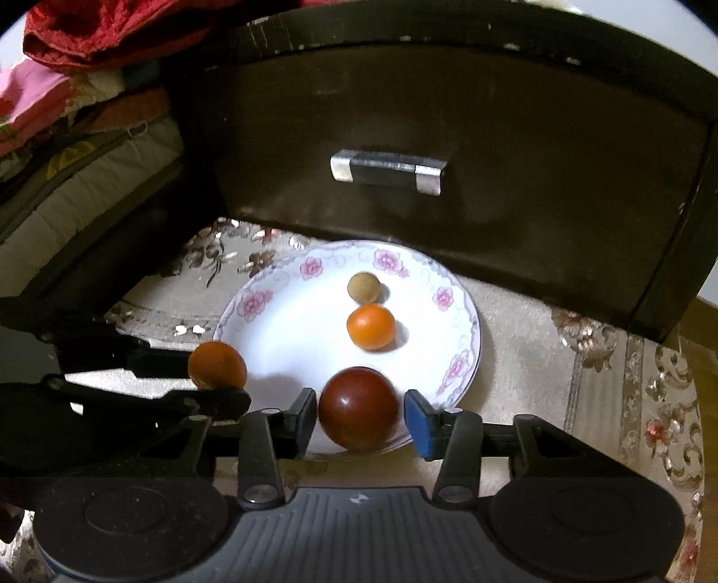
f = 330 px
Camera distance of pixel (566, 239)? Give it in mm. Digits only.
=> 204
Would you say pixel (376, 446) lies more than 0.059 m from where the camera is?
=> yes
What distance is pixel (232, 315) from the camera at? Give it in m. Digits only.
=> 0.234
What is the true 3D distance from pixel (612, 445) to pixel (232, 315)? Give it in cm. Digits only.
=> 28.4
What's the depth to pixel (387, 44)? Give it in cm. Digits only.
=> 16.6
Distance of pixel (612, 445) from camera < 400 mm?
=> yes
